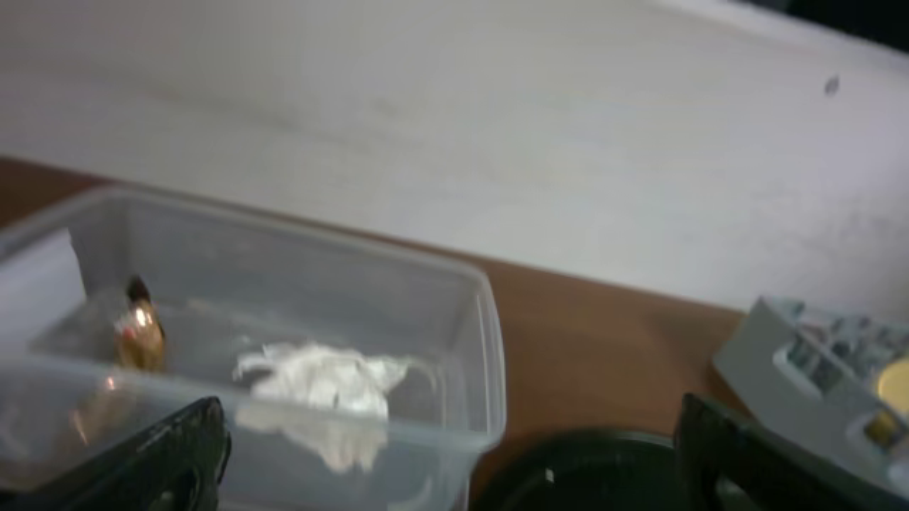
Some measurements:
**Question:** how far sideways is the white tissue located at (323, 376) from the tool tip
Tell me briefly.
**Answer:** Approximately 9.3 cm to the left.

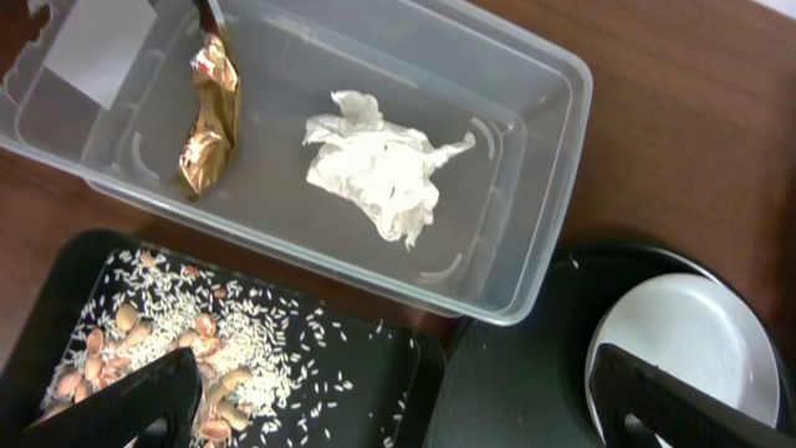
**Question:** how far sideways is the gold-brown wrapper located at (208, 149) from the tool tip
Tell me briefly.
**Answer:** Approximately 13.7 cm to the left.

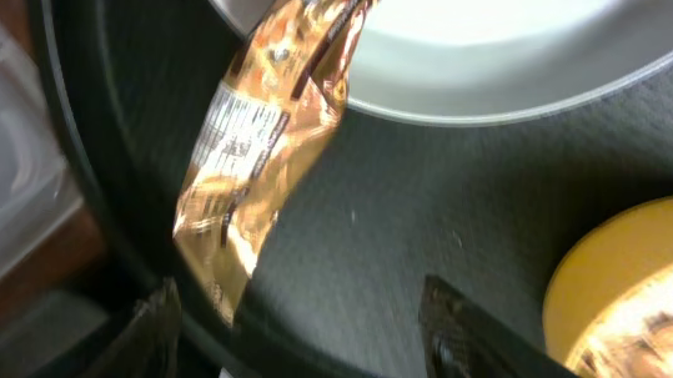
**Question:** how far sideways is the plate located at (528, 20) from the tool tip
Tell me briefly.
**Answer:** Approximately 7.5 cm to the right.

